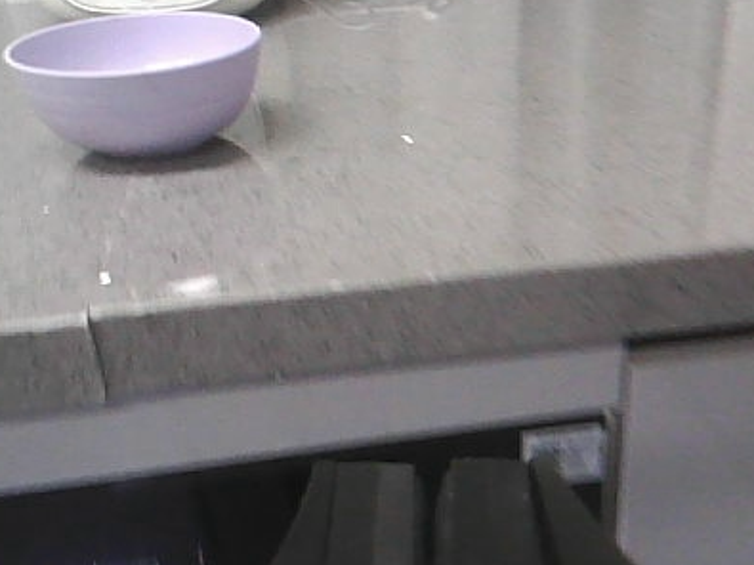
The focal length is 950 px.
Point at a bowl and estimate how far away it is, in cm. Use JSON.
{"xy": [140, 84], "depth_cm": 46.4}
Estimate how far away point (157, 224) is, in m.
0.441
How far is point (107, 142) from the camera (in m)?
0.491
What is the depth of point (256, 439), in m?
0.419
